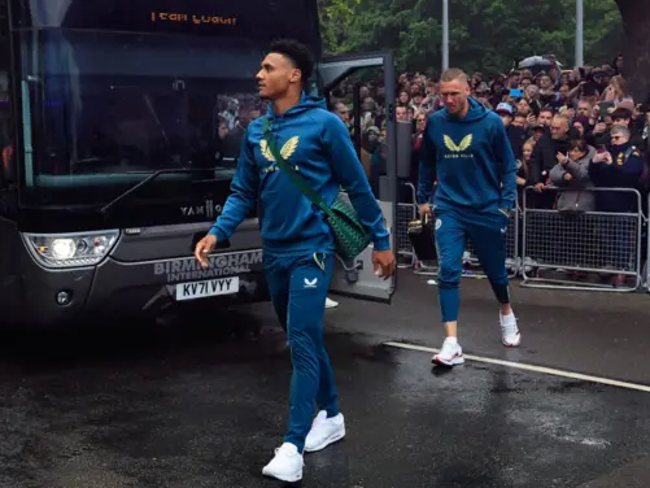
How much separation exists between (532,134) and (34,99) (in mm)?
6549

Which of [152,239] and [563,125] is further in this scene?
[563,125]

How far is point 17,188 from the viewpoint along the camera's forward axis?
6.89 m

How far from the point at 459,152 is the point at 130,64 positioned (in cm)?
239

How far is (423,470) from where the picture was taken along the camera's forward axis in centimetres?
503

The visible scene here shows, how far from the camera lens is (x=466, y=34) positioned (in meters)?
45.6

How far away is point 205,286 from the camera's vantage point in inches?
300

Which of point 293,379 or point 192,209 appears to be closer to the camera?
point 293,379

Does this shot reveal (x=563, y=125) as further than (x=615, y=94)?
No

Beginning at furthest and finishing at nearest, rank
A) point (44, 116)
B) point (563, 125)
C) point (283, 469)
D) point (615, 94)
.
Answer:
point (615, 94) > point (563, 125) > point (44, 116) > point (283, 469)

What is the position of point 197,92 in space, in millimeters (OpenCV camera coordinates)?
(-930, -1105, 7549)

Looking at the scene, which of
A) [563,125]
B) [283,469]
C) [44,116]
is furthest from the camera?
[563,125]

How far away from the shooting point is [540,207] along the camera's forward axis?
1121 cm

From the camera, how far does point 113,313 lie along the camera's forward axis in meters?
7.27

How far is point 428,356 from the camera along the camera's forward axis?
7578 mm

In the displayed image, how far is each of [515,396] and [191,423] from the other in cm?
200

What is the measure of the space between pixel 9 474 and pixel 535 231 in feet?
23.7

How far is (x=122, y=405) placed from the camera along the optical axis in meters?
6.34

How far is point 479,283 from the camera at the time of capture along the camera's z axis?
36.6ft

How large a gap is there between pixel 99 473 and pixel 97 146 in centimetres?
268

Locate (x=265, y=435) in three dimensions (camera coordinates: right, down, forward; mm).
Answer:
(-326, 1044, 5649)

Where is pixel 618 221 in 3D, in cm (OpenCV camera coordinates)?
(293, -23, 1040)

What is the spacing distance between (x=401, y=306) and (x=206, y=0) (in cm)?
359
